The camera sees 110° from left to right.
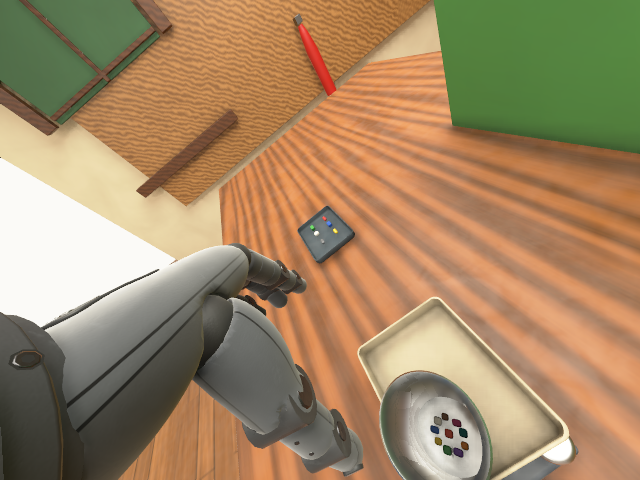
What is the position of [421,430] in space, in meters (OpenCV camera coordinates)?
(0.107, 0.201, 0.237)

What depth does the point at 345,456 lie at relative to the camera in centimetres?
9.8

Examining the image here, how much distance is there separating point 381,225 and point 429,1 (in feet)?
9.743

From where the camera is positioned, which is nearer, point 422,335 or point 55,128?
point 422,335

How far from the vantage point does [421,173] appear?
0.522 metres

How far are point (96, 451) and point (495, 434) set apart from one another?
305 millimetres

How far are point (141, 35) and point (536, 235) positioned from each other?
239.1 cm

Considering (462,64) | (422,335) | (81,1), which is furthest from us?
(81,1)

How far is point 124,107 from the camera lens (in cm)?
171.1

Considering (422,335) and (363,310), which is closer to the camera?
(422,335)

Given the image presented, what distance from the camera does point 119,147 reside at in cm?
182.0

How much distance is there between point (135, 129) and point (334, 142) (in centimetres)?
185.9

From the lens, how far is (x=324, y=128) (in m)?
1.014

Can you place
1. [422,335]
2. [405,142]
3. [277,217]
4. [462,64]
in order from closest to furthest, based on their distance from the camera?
[422,335]
[462,64]
[405,142]
[277,217]

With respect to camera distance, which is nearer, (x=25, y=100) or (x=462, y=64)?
(x=462, y=64)

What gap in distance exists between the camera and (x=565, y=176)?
13.89 inches

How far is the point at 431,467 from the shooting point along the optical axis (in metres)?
0.199

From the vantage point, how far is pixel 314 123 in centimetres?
112.7

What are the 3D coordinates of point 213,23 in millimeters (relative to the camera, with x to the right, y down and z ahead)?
(-783, -1592, 1657)

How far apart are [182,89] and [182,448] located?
97.54 inches

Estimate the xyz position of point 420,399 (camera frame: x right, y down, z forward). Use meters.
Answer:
(0.104, 0.165, 0.233)

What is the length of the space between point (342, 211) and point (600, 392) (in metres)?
0.483

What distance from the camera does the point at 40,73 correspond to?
1.470 m
